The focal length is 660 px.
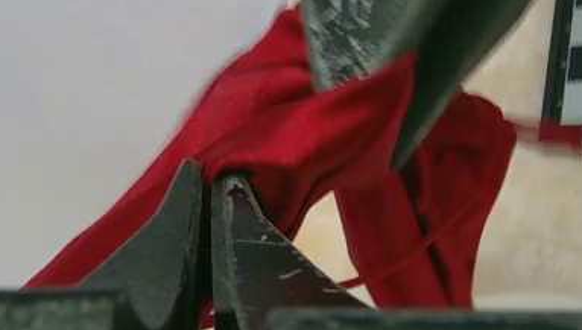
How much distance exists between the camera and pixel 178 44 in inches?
29.67

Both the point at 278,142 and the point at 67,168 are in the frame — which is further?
the point at 67,168

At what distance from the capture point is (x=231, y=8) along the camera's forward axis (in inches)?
31.97

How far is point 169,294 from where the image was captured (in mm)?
78

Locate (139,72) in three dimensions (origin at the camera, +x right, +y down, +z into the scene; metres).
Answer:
(-0.170, -0.103, 0.714)

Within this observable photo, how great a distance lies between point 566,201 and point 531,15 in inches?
7.22

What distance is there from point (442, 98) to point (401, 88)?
3.0 cm

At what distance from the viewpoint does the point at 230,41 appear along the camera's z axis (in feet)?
2.666

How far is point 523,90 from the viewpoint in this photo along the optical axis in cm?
59.5

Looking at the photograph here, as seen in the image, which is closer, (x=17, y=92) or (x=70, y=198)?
(x=17, y=92)

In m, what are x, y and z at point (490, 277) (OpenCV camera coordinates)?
(0.154, 0.087, 0.552)

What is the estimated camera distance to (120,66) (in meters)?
0.694

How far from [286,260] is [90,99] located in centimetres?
61.9

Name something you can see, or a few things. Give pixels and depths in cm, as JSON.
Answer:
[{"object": "shiny red satin bra", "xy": [315, 133], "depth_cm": 14.3}]

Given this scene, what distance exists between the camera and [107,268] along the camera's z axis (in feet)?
0.280

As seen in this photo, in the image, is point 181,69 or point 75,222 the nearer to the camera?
point 75,222

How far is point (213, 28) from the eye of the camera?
791mm

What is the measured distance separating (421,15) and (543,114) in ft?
1.462
